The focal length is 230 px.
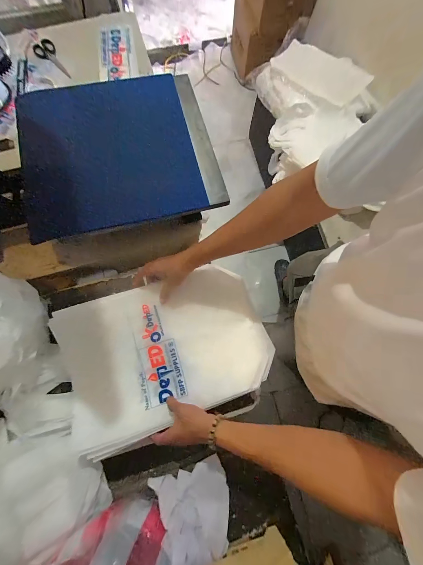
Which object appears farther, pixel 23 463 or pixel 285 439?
pixel 23 463

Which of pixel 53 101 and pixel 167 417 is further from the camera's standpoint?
pixel 53 101

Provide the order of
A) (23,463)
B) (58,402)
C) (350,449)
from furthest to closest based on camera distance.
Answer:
(58,402)
(23,463)
(350,449)

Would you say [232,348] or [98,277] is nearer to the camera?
[232,348]

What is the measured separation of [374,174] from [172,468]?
25.17 inches

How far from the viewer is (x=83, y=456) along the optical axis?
43.5 centimetres

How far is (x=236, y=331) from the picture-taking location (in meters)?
0.541

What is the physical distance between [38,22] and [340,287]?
1.252 metres

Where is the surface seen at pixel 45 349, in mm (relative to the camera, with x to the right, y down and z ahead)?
(-360, 146, 495)

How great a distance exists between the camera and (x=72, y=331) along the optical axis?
0.514 meters

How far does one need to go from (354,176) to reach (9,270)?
2.483 feet

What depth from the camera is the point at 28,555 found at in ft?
1.317

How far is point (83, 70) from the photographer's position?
724 mm

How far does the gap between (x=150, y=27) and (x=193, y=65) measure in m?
0.691

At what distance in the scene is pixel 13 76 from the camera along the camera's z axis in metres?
0.705

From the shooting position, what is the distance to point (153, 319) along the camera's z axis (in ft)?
1.787

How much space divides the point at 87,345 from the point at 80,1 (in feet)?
3.900

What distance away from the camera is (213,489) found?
49.3 centimetres

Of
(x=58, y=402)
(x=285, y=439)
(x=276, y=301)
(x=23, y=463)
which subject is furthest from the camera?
(x=276, y=301)

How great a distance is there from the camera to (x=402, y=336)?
224mm

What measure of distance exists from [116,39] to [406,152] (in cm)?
97.5

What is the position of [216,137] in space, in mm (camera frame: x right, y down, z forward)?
(33, -1065, 1703)

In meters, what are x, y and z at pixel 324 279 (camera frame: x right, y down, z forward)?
(0.200, -0.005, 0.412)
